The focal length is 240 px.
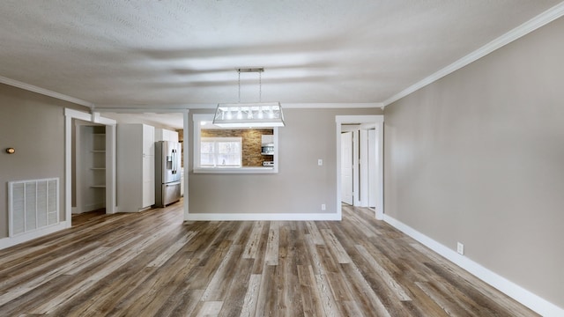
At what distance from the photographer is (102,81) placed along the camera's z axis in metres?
3.58

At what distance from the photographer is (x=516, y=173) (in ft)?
7.28

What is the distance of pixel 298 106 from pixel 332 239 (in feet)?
8.86

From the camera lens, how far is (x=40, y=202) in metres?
4.04

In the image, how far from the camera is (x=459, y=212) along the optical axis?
2916 millimetres

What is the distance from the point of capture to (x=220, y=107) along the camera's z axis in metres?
3.29

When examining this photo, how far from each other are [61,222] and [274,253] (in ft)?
13.5

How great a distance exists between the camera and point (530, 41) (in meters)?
2.09

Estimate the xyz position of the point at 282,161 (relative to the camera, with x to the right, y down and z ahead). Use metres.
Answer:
(0.01, 0.07, 5.09)

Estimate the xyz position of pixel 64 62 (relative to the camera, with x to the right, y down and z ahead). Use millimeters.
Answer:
(-2631, -1158, 2904)

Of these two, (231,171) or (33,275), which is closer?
(33,275)

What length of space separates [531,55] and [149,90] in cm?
480

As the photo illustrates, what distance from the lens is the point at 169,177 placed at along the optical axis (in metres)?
6.70

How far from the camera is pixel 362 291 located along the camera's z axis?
2.37 meters

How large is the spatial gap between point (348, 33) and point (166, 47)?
184cm

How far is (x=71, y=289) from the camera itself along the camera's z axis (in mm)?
2408

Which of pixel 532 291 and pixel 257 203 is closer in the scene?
pixel 532 291

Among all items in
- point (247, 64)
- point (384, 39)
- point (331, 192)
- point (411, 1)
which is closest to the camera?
point (411, 1)

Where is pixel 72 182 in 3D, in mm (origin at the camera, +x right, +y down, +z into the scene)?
(-5121, 593, 5867)

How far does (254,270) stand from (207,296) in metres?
0.65

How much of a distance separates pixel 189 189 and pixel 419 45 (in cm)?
468

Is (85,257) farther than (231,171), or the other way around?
(231,171)

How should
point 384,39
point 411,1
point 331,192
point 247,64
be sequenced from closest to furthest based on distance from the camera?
1. point 411,1
2. point 384,39
3. point 247,64
4. point 331,192
